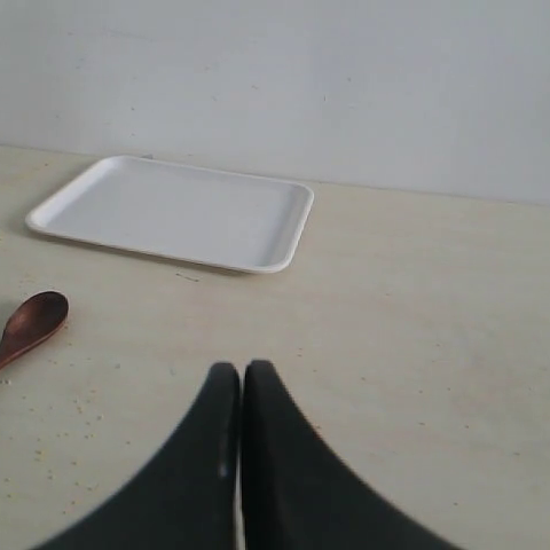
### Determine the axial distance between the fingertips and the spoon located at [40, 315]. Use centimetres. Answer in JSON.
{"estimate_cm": 27.8}

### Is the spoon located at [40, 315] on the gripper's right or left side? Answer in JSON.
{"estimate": "left"}

